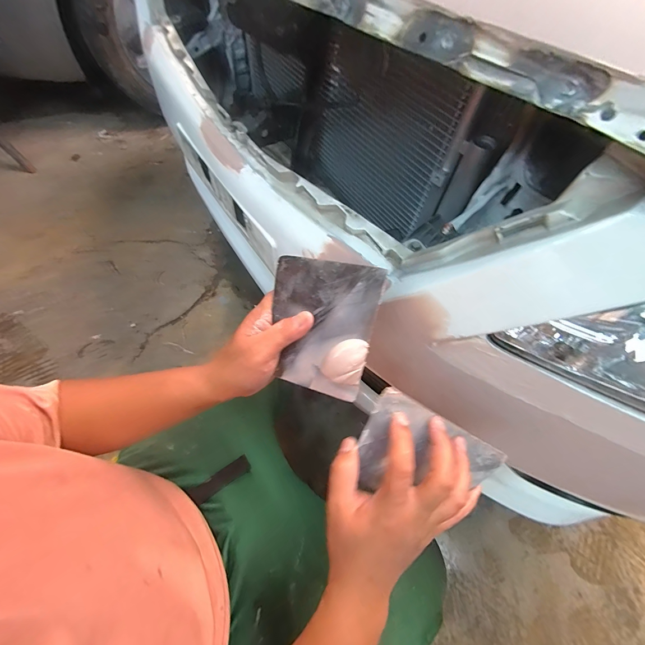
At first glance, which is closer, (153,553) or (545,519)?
(153,553)

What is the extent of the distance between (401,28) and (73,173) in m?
1.72

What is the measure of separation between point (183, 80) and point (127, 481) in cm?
69.8

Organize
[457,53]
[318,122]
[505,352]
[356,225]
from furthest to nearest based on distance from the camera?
1. [318,122]
2. [356,225]
3. [505,352]
4. [457,53]

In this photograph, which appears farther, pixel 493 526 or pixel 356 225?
pixel 493 526

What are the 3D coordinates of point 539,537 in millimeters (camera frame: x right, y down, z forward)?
(565, 557, 817)

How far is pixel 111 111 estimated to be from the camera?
1.59m

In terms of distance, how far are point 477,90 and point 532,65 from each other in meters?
0.19

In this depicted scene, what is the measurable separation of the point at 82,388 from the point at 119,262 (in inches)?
39.77

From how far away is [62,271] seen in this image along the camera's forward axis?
3.692ft

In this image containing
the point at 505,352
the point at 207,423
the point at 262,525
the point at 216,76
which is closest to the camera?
the point at 505,352

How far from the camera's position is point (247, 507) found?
47.6 centimetres

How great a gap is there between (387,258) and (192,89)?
51.6 cm

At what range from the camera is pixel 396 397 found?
290 mm

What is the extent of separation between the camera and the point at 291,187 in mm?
457

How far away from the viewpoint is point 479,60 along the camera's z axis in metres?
0.22

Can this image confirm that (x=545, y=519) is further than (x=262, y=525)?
Yes

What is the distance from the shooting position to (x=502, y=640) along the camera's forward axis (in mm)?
722

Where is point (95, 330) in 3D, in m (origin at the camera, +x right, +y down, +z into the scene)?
(-0.740, 0.025, 1.026)

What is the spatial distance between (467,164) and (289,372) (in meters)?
0.36

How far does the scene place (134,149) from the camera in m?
1.51

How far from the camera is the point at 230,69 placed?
0.79m

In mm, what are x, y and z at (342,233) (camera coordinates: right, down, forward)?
(26, -113, 401)
